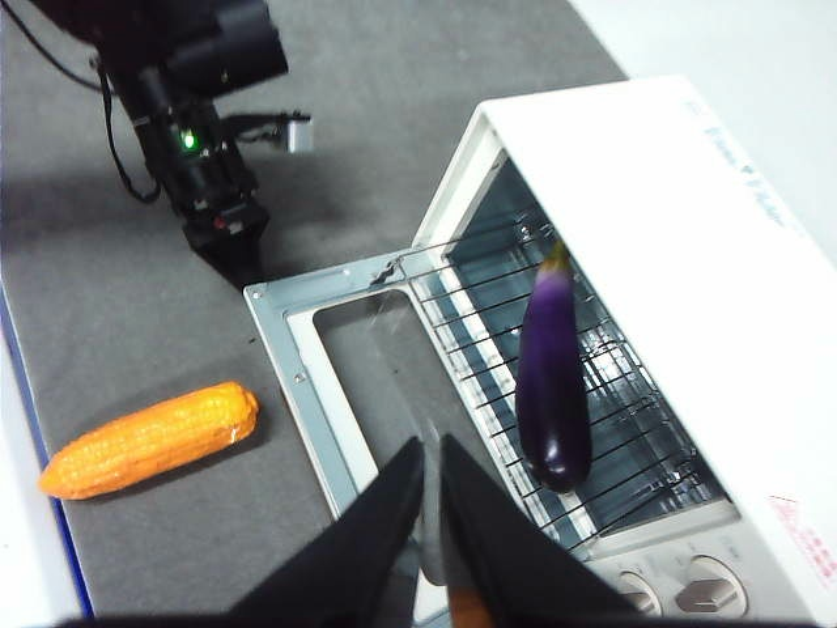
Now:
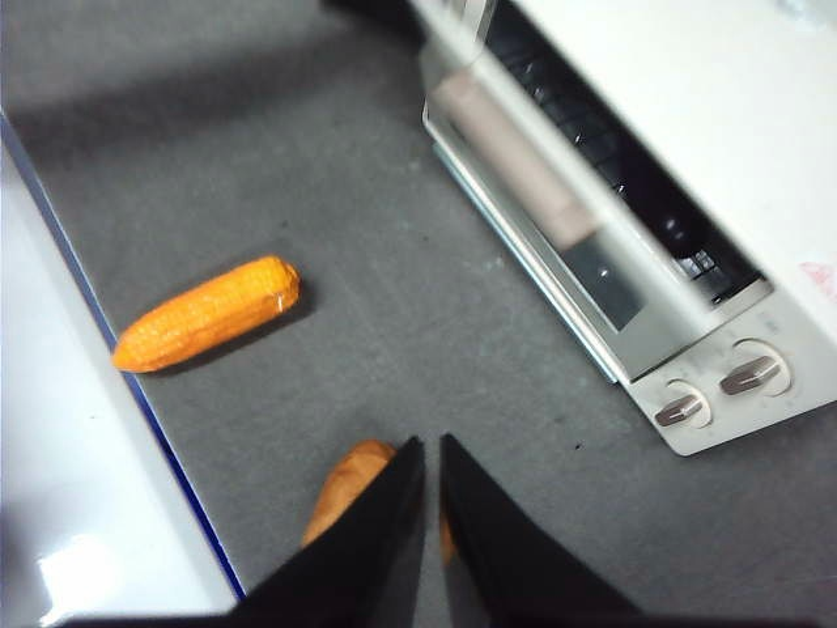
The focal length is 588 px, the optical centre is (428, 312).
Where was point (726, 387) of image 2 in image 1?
[681, 603]
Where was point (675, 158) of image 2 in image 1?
[657, 371]
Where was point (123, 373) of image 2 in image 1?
[49, 498]
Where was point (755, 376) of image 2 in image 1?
[712, 601]
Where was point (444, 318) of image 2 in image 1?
hidden
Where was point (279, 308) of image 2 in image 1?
[231, 440]
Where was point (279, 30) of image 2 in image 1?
hidden
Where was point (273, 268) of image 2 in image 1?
[233, 397]
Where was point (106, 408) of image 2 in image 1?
[23, 533]
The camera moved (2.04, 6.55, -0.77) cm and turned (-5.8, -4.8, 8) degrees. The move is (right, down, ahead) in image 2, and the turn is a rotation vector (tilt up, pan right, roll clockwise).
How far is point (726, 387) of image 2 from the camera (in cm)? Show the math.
Match in image 1: (681, 603)
Lens distortion: small
With the camera's turn undone = (681, 603) rotated by (5.8, 4.8, -8) degrees = (764, 502)
Disparity in y = 502 - 387 = 115 px
Pixels from centre = 502 - 312 = 190 px
Depth = (focal length * move down - pixels from centre * move ahead) / disparity = (588 * 6.55 - 190 * (-0.77)) / 115 = (3851.4 - (-146.3)) / 115 = 3997.7 / 115 = 34.8 cm
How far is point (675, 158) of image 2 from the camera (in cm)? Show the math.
Match in image 1: (657, 371)
Lens distortion: small
With the camera's turn undone = (657, 371) rotated by (5.8, 4.8, -8) degrees = (717, 275)
Disparity in y = 275 - 158 = 117 px
Pixels from centre = 275 - 312 = -37 px
Depth = (focal length * move down - pixels from centre * move ahead) / disparity = (588 * 6.55 - (-37) * (-0.77)) / 117 = (3851.4 - 28.49) / 117 = 3822.91 / 117 = 32.7 cm
